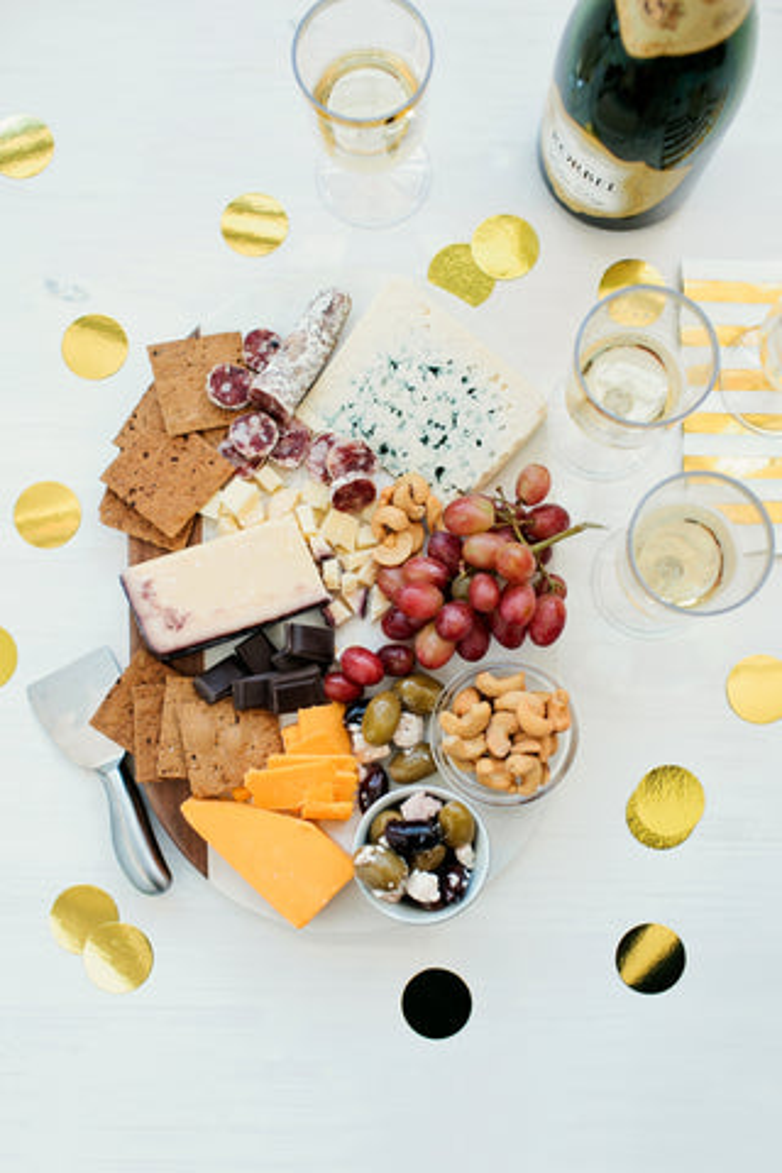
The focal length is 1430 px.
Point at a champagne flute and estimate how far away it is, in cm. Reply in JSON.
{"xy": [631, 380], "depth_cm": 71.8}
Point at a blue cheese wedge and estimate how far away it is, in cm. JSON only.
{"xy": [423, 394], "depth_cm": 73.6}
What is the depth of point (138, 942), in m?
0.74
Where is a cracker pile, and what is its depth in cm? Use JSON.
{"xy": [184, 731], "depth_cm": 70.5}
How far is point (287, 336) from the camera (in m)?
0.74
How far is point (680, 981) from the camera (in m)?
0.73
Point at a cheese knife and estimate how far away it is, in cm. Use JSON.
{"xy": [103, 758], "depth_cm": 73.4}
